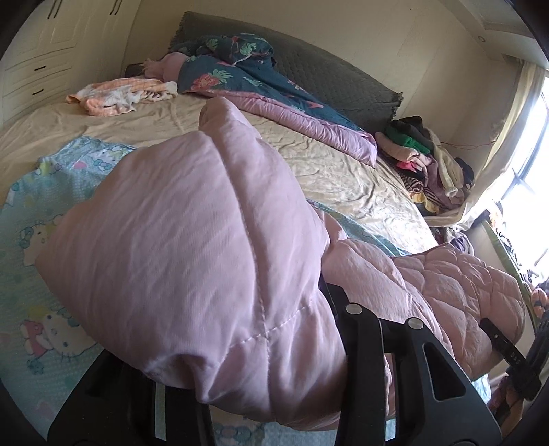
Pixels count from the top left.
Question: What's the distance between the rumpled blue floral duvet @ column 247, row 78 and the point at column 283, row 70?
Answer: 0.697 m.

Question: The point at column 380, row 166 or the orange-white cloth, farther from camera?
Answer: The point at column 380, row 166.

